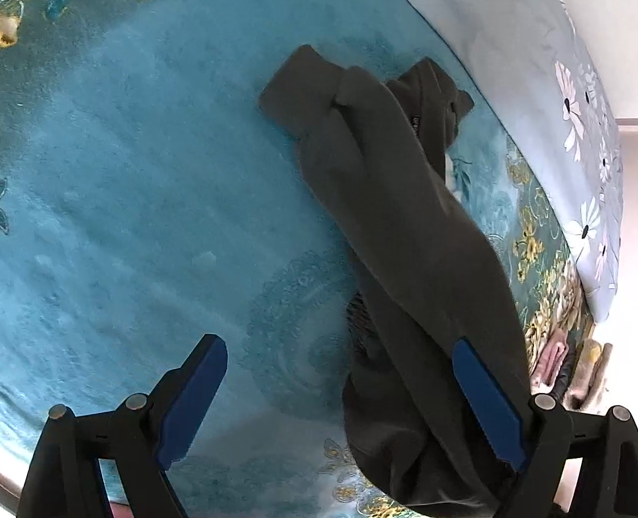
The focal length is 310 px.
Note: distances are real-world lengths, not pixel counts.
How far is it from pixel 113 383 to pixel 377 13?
0.498 metres

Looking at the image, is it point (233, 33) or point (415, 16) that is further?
point (415, 16)

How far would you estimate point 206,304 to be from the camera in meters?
0.251

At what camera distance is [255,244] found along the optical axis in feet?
0.873

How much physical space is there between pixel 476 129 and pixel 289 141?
29.1 centimetres

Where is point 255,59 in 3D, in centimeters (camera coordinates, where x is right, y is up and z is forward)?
(-6.3, 18.9, 24.4)

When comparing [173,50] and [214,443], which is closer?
[173,50]

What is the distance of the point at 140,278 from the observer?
0.223 meters

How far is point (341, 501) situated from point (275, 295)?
32.6 cm

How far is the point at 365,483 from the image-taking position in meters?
0.355

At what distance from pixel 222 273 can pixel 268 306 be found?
52 millimetres

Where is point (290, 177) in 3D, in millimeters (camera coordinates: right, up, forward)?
(-27, 74, 275)

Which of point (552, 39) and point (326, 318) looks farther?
point (552, 39)

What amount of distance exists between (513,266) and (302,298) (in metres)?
0.382

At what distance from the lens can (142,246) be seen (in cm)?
22.2

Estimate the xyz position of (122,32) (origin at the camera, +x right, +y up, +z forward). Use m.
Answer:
(-0.187, 0.207, 0.181)

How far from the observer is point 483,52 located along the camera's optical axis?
31.2 centimetres

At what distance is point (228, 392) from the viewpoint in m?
0.264

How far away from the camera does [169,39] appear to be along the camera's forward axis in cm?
20.5

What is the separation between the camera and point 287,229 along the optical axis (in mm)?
279

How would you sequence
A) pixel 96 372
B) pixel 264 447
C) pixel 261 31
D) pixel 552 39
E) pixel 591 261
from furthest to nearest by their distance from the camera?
1. pixel 591 261
2. pixel 552 39
3. pixel 264 447
4. pixel 261 31
5. pixel 96 372

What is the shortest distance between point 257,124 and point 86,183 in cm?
16.0

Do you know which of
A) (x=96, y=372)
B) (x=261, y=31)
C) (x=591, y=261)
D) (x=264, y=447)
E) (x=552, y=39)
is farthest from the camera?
(x=591, y=261)
